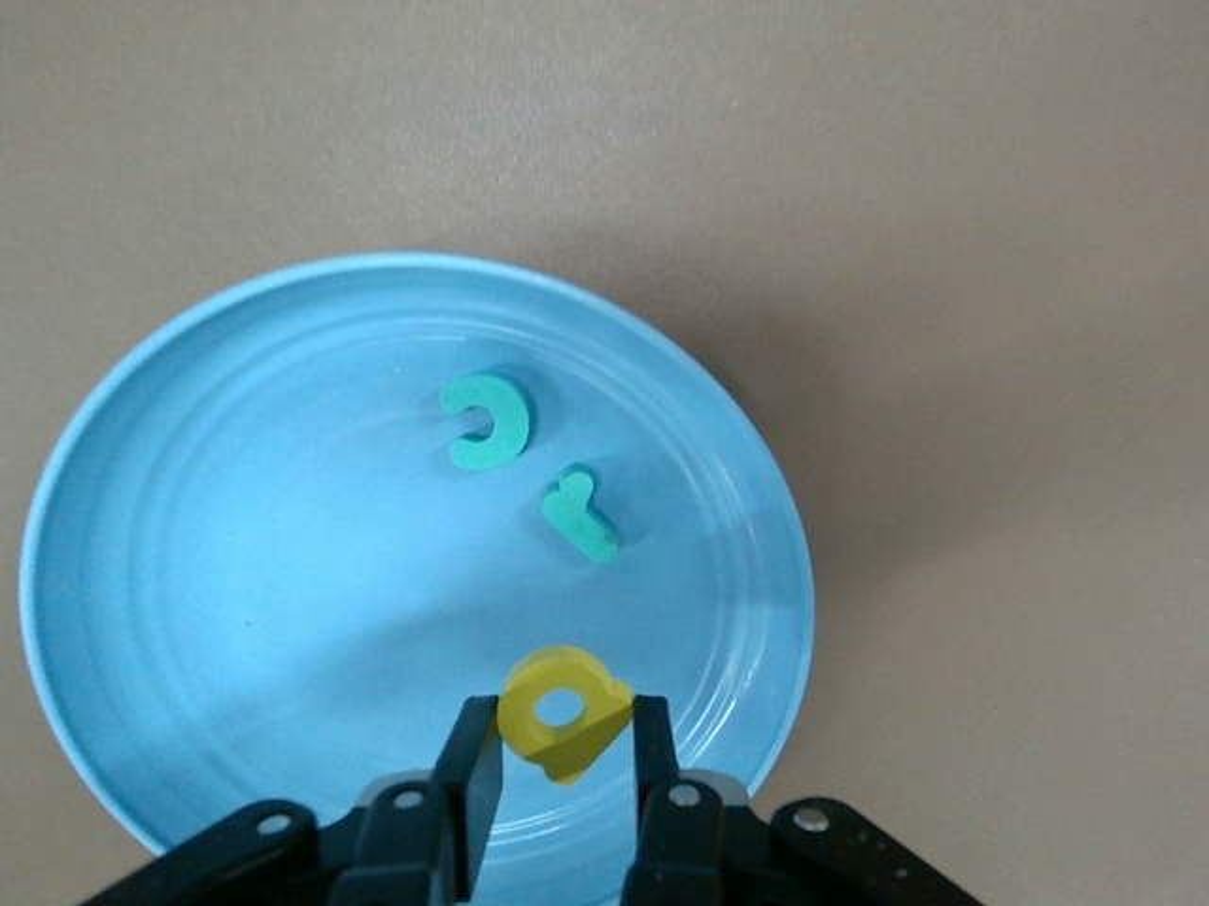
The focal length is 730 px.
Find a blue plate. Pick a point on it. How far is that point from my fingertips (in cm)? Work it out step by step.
Where the fingertips would meet: pixel (564, 737), depth ≈ 16.4 cm
Blue plate: pixel (229, 569), depth ≈ 19.9 cm
Ahead = object depth − fingertip depth = 19.9 − 16.4 = 3.5 cm
Right of the fingertips ≈ -9.4 cm
Down from the fingertips ≈ -3.3 cm
Total distance = √(ahead² + right² + down²) = √(3.5² + (-9.4)² + (-3.3)²) = 10.6 cm
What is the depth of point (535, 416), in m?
0.191
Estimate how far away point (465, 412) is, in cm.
19.1
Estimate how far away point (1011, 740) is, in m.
0.237
